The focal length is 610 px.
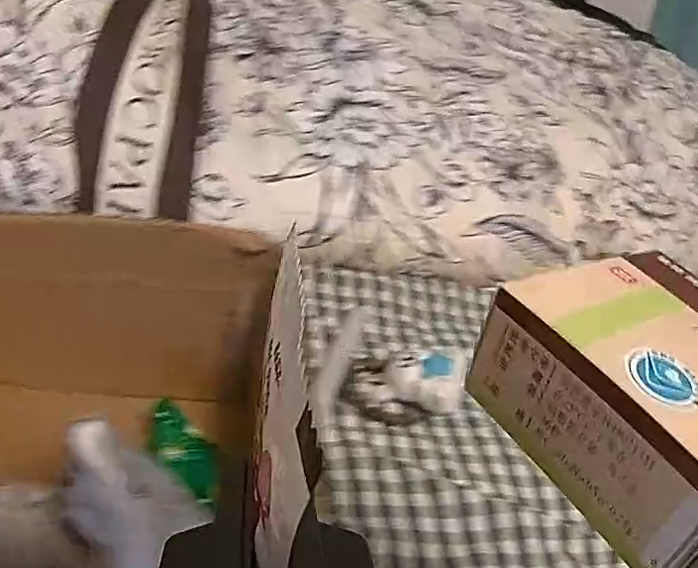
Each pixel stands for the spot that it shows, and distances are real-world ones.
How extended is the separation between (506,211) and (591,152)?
16.5 cm

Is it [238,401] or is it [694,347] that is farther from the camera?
[238,401]

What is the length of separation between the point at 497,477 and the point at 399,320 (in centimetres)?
17.9

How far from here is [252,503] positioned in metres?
0.100

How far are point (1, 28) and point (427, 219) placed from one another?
0.464 metres

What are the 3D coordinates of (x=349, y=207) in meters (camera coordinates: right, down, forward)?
(0.002, -0.070, 0.559)

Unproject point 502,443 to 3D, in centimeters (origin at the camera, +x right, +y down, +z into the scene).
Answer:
(12.4, 12.3, 46.2)

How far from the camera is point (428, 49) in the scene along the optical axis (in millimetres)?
671

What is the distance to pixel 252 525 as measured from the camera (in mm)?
97

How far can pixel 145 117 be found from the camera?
519mm

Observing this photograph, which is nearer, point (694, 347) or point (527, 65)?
point (694, 347)

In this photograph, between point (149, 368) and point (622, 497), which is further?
point (149, 368)

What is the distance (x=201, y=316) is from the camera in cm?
37.8

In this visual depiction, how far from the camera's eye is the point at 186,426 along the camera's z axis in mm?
362

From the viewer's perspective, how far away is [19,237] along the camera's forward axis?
1.074 ft

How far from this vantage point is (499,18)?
762mm

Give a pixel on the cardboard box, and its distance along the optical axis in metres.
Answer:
(47, 341), 0.374 metres

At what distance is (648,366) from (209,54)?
0.562 metres
